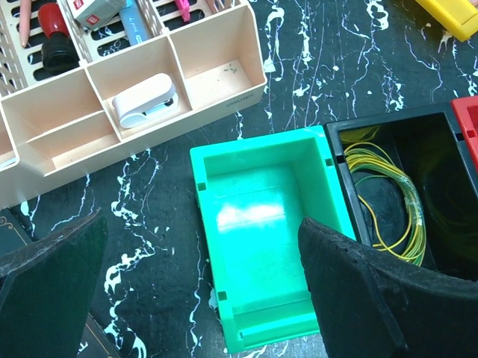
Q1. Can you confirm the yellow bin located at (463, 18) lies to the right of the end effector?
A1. yes

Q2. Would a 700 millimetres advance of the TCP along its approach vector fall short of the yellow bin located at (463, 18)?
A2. no

